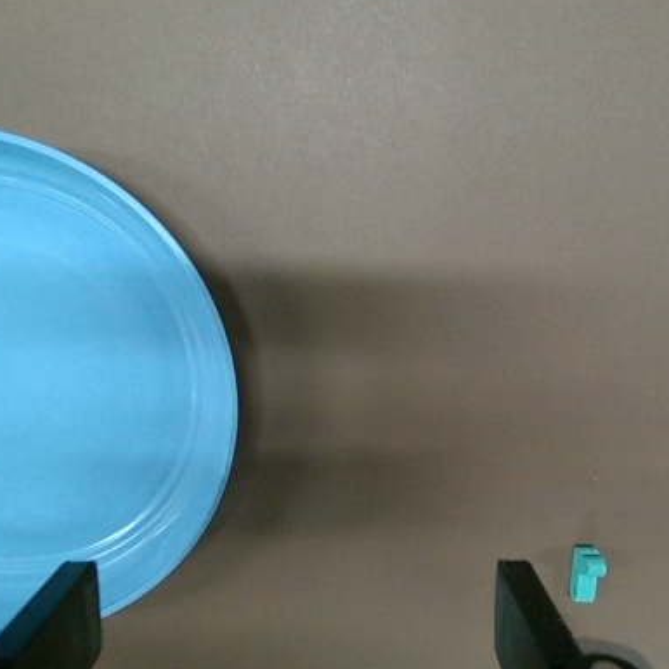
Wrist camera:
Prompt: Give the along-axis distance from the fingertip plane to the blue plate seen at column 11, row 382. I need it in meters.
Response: about 0.105 meters

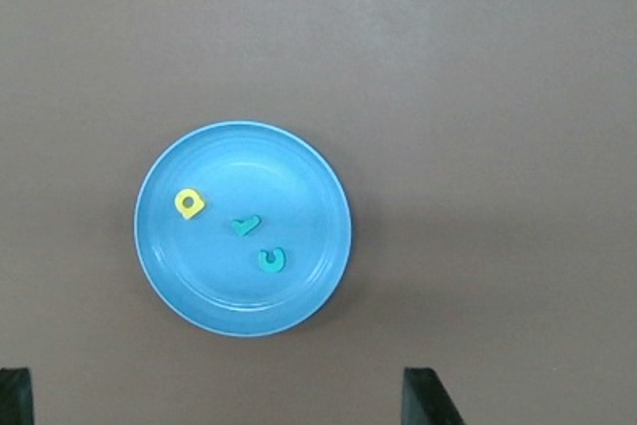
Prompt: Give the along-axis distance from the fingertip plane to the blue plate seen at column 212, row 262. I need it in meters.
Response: about 0.422 meters

